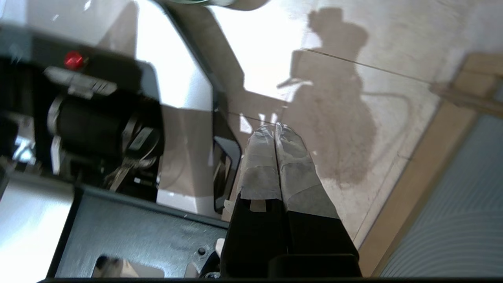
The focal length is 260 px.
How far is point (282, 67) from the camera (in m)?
0.645
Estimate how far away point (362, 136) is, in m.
0.685
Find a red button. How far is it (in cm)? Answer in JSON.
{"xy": [74, 59], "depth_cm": 40.5}
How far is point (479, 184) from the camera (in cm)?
50.1
